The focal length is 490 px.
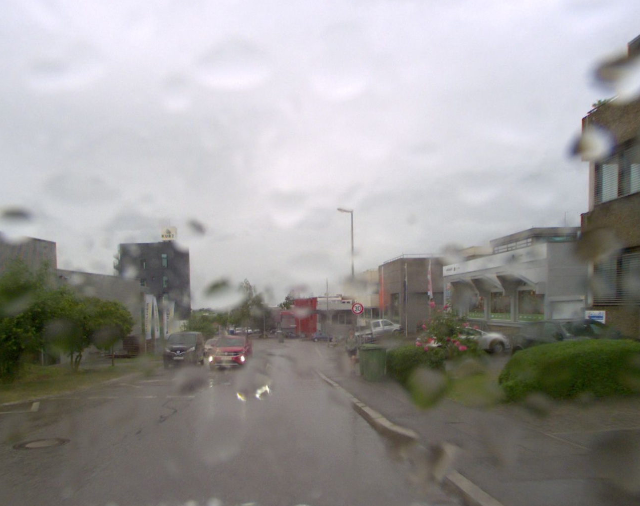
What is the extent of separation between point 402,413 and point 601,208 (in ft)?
42.0

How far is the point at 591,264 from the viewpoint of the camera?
1798cm

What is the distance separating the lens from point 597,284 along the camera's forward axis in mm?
17708

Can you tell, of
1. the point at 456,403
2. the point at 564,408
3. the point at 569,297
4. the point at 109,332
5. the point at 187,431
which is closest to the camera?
the point at 187,431

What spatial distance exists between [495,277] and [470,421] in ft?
81.7

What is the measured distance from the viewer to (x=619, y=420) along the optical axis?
7125mm

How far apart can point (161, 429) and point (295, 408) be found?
3016mm

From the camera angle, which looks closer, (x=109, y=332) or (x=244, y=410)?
(x=244, y=410)

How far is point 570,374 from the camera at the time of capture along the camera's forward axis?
30.3ft

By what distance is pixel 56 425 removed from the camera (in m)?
8.00

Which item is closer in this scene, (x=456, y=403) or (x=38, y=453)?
(x=38, y=453)

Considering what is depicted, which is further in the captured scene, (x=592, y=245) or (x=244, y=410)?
(x=592, y=245)

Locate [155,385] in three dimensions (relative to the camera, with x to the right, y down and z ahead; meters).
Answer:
(-5.14, 4.05, 14.25)

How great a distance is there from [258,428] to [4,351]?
31.6ft

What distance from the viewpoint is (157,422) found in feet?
25.7

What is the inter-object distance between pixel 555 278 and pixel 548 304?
4.37ft

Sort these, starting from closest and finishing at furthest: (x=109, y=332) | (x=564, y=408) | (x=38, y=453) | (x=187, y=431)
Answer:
(x=38, y=453)
(x=187, y=431)
(x=564, y=408)
(x=109, y=332)

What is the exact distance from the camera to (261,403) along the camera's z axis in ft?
33.9

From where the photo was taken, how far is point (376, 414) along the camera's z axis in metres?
8.21

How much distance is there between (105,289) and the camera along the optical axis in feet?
147

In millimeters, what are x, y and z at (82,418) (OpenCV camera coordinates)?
(-4634, 3134, 8647)

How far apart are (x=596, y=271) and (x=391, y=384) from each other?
9341 millimetres

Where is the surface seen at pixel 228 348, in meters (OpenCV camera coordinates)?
(-4.43, 4.49, 22.41)
